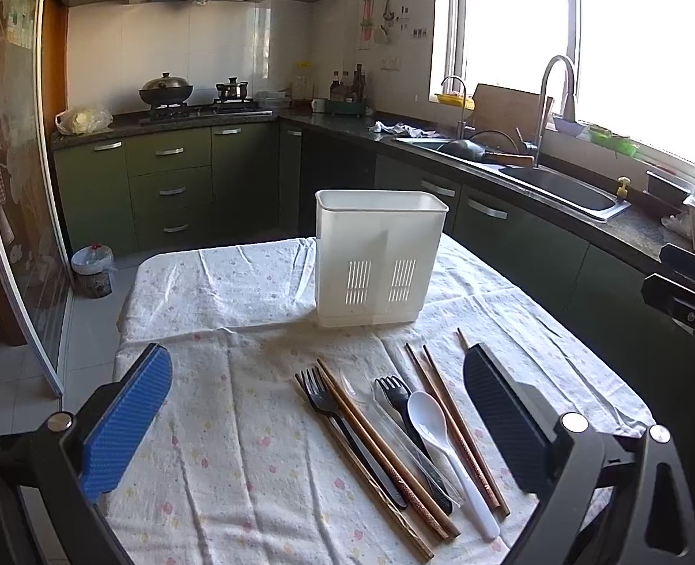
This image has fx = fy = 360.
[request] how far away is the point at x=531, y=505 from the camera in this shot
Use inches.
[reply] around 9.4 in
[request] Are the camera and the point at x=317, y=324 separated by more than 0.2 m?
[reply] yes
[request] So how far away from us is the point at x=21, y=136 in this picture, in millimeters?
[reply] around 843 mm
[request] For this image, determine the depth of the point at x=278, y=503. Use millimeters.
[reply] around 239 mm
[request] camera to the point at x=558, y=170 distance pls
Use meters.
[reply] around 1.104 m
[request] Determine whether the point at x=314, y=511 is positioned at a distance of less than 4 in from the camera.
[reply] no
